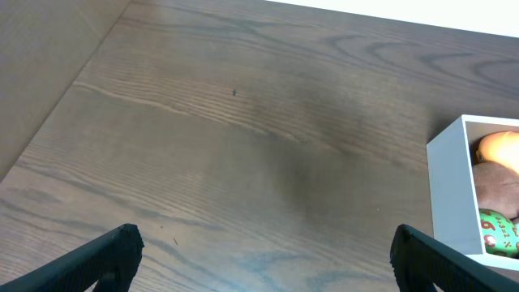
In this picture, the brown toy near (496,179) is left of the gripper or right? right
How much do the fingers need to go left or right to get in line with the green ball near (499,230)? 292 millimeters right
find the forward offset of the brown toy near (496,179) from the fingertips along the tool axis about 220 millimeters
